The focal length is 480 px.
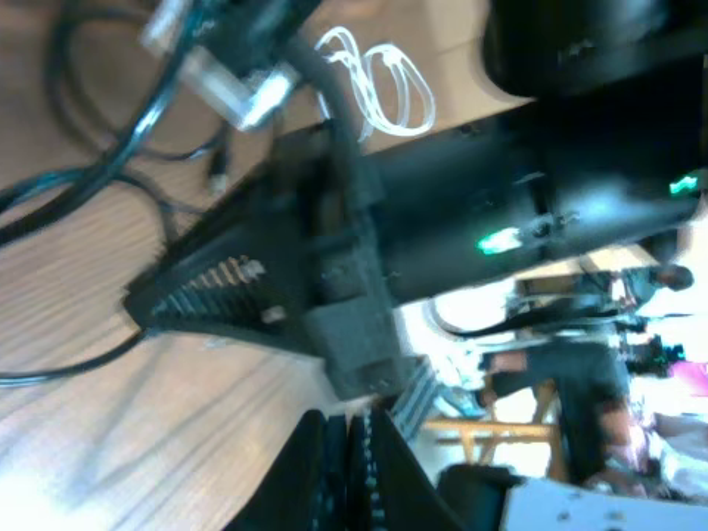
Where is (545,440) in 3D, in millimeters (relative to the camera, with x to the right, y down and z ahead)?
(714, 654, 1793)

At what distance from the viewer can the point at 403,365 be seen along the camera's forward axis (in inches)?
5.79

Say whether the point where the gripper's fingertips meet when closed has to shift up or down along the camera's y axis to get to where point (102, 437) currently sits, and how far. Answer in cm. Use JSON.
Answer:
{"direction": "down", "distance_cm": 6.4}

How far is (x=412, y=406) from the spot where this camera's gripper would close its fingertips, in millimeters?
460

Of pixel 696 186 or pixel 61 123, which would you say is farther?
pixel 61 123

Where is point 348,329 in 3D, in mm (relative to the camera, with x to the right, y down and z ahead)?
(-1, 18, 134)

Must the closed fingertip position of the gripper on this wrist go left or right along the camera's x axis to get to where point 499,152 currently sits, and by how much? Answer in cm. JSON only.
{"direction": "right", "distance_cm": 4.6}

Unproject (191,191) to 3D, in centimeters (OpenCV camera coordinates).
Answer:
(-11.6, -5.3, 33.8)

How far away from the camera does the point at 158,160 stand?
1.042 feet

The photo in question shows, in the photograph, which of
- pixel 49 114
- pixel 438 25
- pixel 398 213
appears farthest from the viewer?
pixel 438 25

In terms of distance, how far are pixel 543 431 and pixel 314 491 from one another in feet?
6.430

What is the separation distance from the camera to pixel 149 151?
12.31 inches

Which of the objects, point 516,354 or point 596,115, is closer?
point 596,115

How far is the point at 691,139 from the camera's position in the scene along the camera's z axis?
137mm

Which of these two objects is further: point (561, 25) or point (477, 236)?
point (477, 236)

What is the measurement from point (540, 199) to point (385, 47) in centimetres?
53.4

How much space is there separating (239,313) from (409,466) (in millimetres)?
75

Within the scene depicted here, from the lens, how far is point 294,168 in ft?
0.467

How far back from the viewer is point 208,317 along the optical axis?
5.29 inches

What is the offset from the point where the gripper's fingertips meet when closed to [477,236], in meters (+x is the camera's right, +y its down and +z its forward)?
(0.040, -0.043, 0.054)

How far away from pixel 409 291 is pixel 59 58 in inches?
9.86

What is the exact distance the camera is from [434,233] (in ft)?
0.488

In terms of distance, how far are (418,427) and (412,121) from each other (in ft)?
1.297

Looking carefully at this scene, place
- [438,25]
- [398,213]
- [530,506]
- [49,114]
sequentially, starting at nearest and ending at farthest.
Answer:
[398,213]
[49,114]
[530,506]
[438,25]

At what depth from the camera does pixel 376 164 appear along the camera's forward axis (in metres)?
0.154

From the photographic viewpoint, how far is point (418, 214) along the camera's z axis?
148 mm

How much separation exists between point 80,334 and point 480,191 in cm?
23.3
